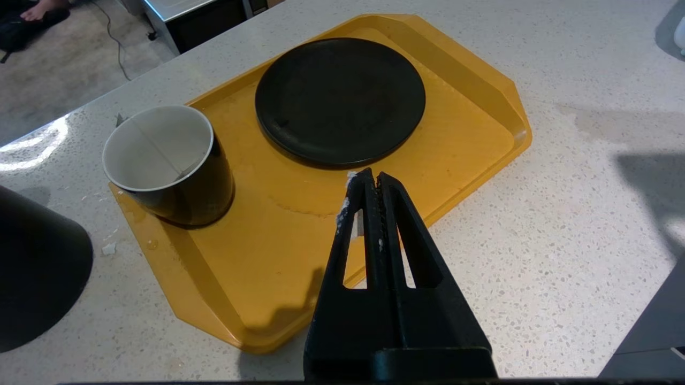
Measured from the camera, the closer of the mug @ [166, 161] and the kettle @ [37, 267] is the kettle.
Measured from the camera, the closer of the surface at [346, 47] and the surface at [80, 30] is the surface at [346, 47].
Measured from the camera, the closer of the surface at [410, 158] and the surface at [586, 76] is the surface at [410, 158].
